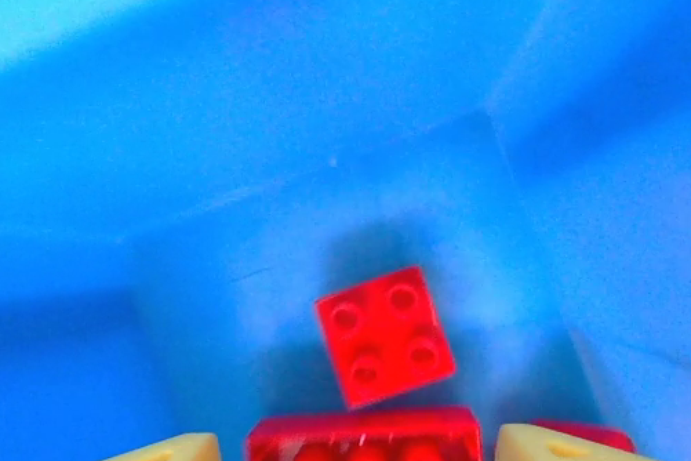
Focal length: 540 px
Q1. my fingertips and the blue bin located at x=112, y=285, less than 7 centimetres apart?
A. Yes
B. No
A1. B

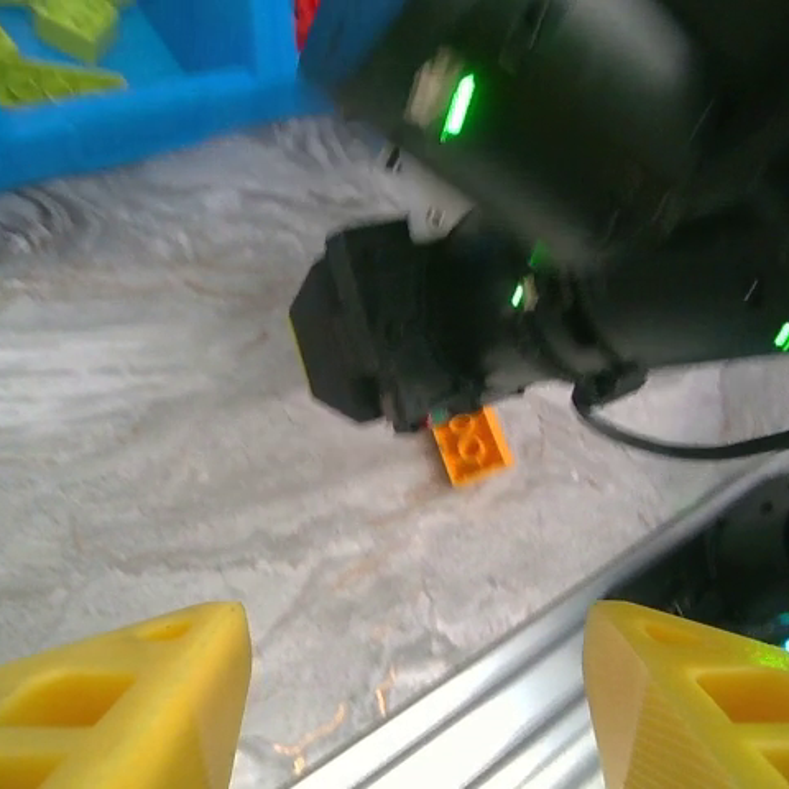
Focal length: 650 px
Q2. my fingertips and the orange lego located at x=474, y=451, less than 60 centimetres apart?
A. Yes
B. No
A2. A

